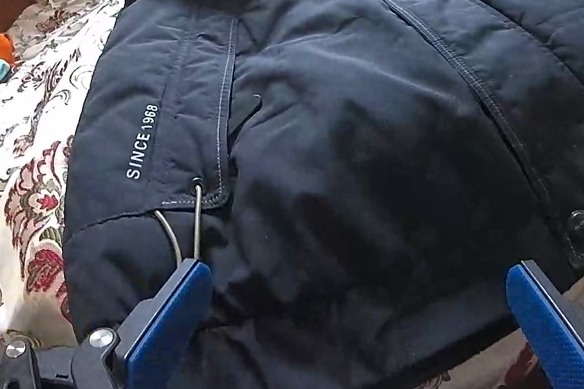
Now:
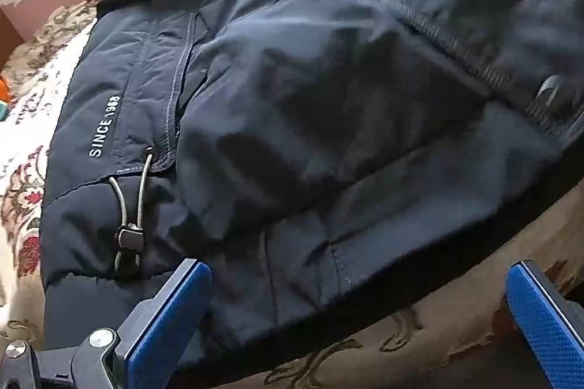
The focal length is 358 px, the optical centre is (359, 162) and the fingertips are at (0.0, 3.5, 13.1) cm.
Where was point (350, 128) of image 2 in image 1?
[425, 211]
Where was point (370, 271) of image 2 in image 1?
[431, 349]
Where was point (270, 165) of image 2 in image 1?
[348, 237]
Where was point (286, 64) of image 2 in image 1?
[366, 124]
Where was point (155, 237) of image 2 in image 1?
[212, 290]
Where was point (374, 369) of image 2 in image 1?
out of view
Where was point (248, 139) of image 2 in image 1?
[328, 205]
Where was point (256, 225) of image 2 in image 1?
[327, 291]
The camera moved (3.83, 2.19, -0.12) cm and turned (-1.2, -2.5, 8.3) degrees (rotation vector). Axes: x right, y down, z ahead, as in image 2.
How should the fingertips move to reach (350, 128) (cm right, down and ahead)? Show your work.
In image 1: (425, 211)
Lens distortion: small
Corrected for the turn = (425, 211) rotated by (1.2, 2.5, -8.3) degrees = (447, 193)
Parallax in x = 447 − 350 = 97 px
Pixels from centre = 447 − 359 = 88 px
Depth = (focal length × move right − pixels from centre × move ahead) ÷ parallax = (358 × 3.83 − 88 × (-0.12)) ÷ 97 = (1371.14 − (-10.56)) ÷ 97 = 1381.7 ÷ 97 = 14.2 cm
Right of the camera = (x − centre x) × depth ÷ focal length = (350 − 359) × 14.2 ÷ 358 = -0.4 cm
Down from the camera = (y − centre y) × depth ÷ focal length = (128 − 162) × 14.2 ÷ 358 = -1.3 cm
From the fingertips = (right, down, depth) − fingertips = (-0.4, -1.3, 14.2) − (0.0, 3.5, 13.1) = (-0.4, -4.8, 1.1) cm
Between the fingers? no
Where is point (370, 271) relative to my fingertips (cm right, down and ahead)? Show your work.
In image 1: (431, 349)
Lens distortion: too large to triangulate
Estimated depth ≈ 11.6 cm
Right of the camera ≈ 0.4 cm
Down from the camera ≈ 3.7 cm
From the fingertips = (right, down, depth) − fingertips = (0.4, 3.7, 11.6) − (0.0, 3.5, 13.1) = (0.4, 0.2, -1.5) cm
Between the fingers? yes
